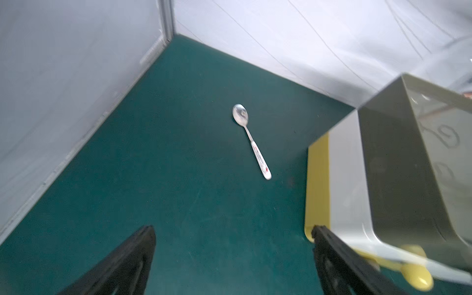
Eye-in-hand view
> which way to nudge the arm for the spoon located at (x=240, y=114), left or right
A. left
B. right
B.
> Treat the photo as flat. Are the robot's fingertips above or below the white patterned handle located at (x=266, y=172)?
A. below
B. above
A.
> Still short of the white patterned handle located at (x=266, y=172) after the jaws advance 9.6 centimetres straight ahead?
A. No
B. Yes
B.
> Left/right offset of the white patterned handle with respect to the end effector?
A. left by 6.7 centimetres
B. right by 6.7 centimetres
B.
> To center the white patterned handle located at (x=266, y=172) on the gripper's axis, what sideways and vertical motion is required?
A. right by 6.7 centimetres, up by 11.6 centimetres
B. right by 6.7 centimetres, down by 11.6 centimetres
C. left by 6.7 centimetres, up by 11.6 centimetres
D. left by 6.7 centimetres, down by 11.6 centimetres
B.
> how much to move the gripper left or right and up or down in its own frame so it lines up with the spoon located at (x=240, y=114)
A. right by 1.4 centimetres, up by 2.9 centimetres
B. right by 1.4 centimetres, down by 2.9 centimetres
B.
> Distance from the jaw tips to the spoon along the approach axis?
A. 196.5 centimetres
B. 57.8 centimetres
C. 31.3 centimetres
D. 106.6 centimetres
C.
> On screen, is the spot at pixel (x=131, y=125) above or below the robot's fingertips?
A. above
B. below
A.
